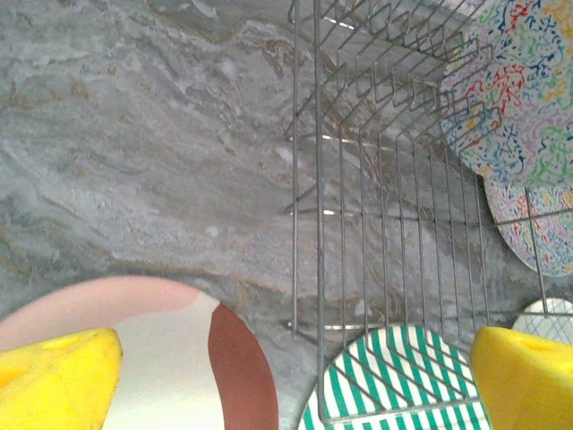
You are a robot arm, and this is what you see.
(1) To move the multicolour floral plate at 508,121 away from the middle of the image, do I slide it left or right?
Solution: right
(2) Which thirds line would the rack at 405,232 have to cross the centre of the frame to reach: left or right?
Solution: left
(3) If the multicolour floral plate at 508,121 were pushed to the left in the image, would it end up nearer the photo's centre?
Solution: yes
